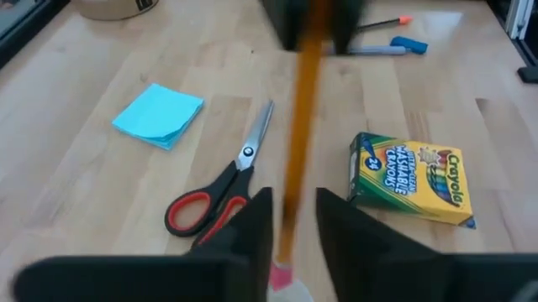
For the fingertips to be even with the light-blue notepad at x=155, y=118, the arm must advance 8.2 inches.
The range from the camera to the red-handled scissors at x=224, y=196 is 10.3 inches.
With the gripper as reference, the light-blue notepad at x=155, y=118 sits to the left.
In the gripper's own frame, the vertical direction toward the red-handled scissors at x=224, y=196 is down.
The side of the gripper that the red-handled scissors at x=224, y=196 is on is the left.
